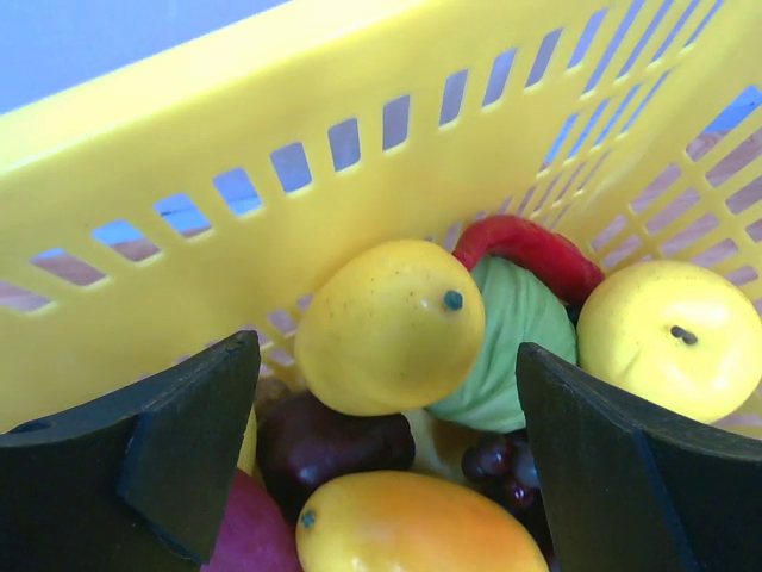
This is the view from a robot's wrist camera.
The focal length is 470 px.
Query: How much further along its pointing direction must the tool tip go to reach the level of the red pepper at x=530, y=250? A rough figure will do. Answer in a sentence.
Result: Counting only the direction the gripper points, the red pepper at x=530, y=250 is ahead of the jaw tips by 90 mm.
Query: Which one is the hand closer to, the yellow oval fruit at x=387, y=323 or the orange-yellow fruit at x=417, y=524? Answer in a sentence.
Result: Between the yellow oval fruit at x=387, y=323 and the orange-yellow fruit at x=417, y=524, the closer to the fingers is the yellow oval fruit.
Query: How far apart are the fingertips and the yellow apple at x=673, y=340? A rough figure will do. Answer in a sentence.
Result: The separation between the fingertips and the yellow apple at x=673, y=340 measures 135 mm.
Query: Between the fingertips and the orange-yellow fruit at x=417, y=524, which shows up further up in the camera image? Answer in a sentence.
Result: The fingertips are further up in the camera image.
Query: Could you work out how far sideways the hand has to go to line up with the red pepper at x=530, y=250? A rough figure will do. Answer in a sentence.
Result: To be in line with the red pepper at x=530, y=250, the fingertips should slide 72 mm right.
